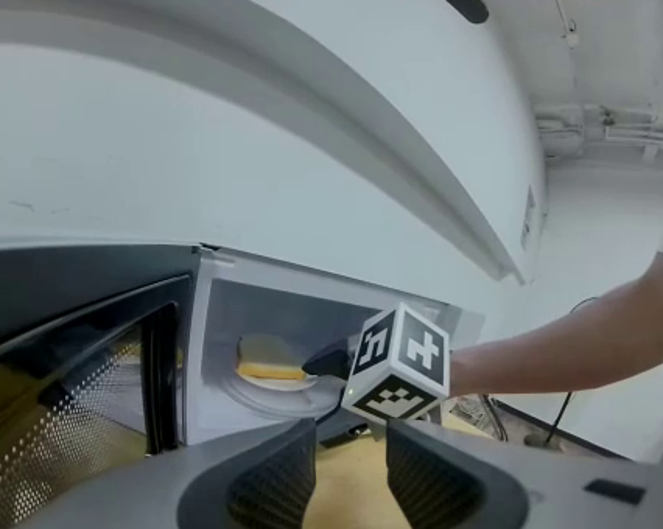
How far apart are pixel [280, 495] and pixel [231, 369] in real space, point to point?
32.9 centimeters
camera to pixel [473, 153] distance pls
97.1 centimeters
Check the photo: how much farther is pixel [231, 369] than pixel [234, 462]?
29.1 centimeters
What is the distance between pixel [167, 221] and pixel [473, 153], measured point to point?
121.3 centimeters
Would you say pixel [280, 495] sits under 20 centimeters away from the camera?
yes
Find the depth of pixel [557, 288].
192.2 centimeters
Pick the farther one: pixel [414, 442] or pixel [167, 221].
pixel [167, 221]
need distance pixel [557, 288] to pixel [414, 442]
307.4 centimeters
